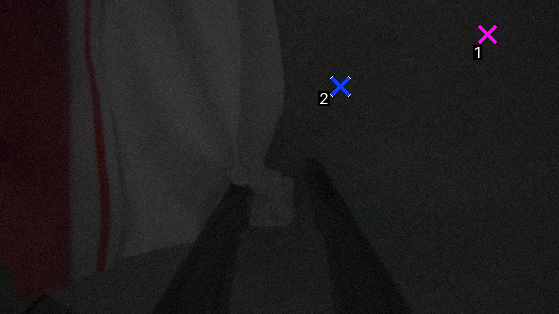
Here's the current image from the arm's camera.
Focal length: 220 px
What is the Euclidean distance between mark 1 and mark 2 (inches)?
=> 2.0 in
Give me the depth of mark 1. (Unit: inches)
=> 2.6 in
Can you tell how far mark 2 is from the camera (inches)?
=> 2.9 in
